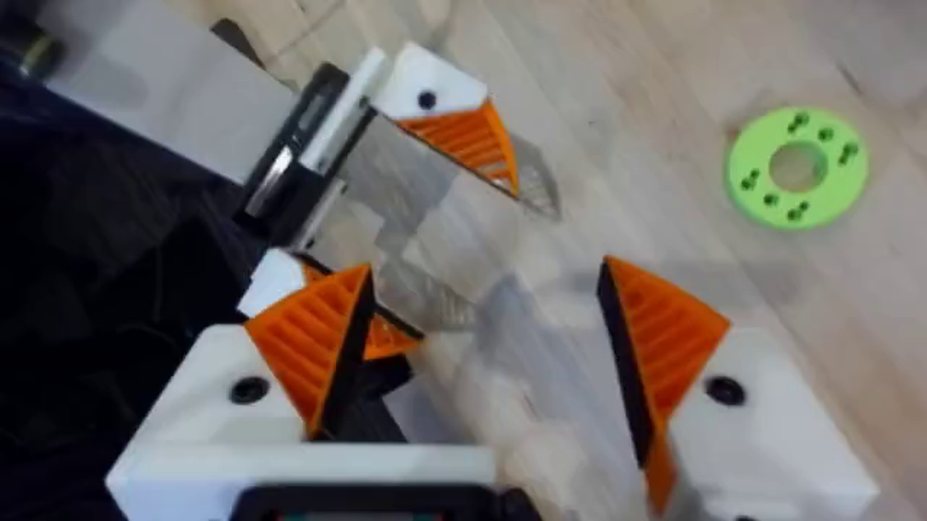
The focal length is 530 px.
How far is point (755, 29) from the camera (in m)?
0.399
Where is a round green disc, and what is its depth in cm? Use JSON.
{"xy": [797, 165], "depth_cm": 39.0}
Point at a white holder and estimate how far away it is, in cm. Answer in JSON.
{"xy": [417, 89], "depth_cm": 27.8}
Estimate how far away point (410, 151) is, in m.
0.463
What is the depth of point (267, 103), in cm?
25.9
